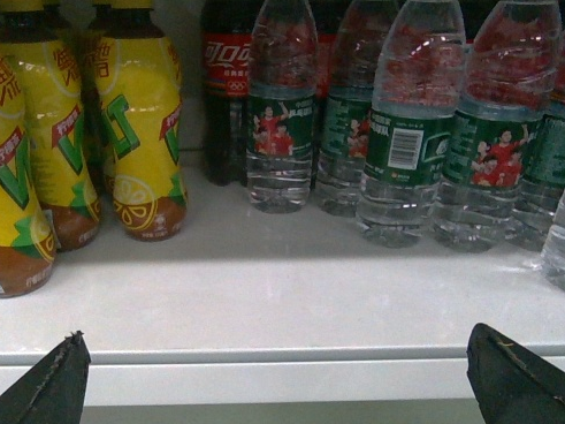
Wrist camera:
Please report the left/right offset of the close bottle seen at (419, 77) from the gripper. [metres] 0.131 metres to the right
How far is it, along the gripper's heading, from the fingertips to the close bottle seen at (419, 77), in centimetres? ~28.1 centimetres
